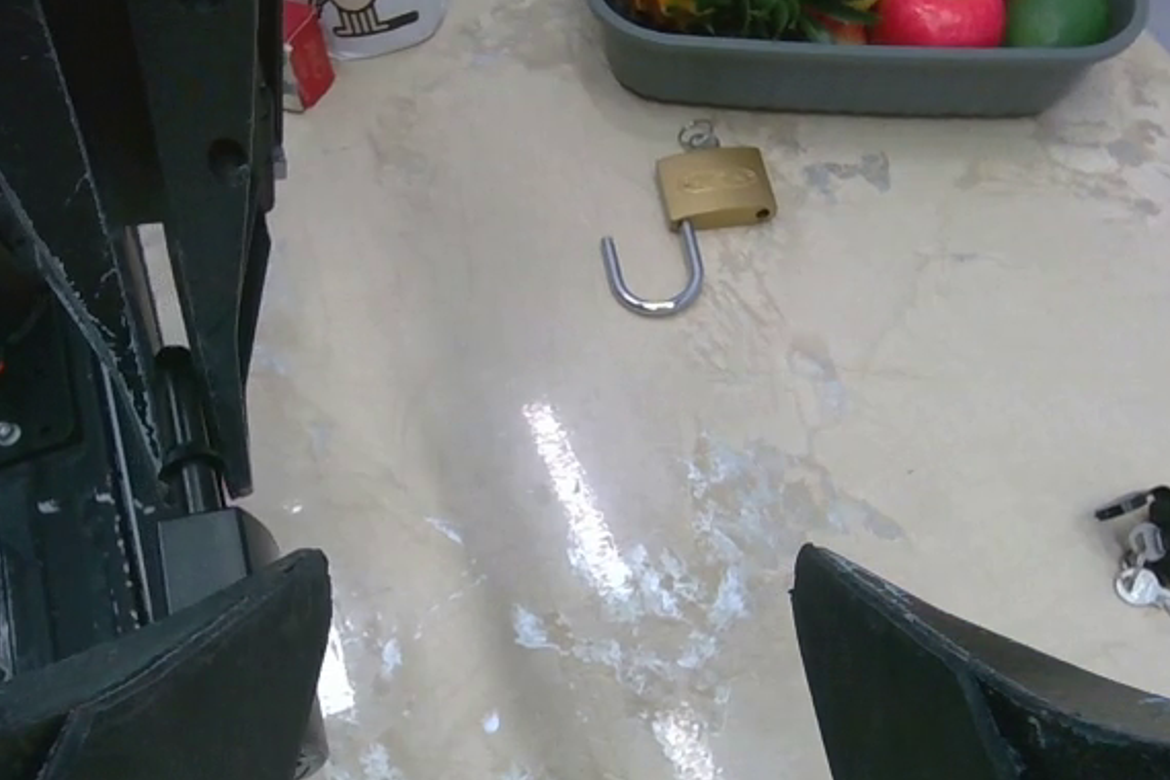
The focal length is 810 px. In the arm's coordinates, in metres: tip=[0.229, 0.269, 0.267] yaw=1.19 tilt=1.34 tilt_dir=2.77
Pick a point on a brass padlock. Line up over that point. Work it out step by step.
Brass padlock: at (717, 187)
Where the gripper would land: (573, 751)
Error right in the image ≈ 0.089 m
Error up in the image ≈ 0.324 m
Image right, in the arm's axes = (cos(yaw), sin(yaw)) = (cos(1.19), sin(1.19)) = (0.372, 0.928)
Image up, in the arm's axes = (-sin(yaw), cos(yaw)) = (-0.928, 0.372)
Move = error right · image right + error up · image up = 0.089 · (0.372, 0.928) + 0.324 · (-0.928, 0.372) = (-0.268, 0.203) m
Goal = tip + move = (0.229, 0.269) + (-0.268, 0.203) = (-0.039, 0.472) m
Distance to move = √((-0.268)² + 0.203²) = 0.336 m
Lined up before moving (within 0.02 m)? 0.336 ≥ 0.02, so no
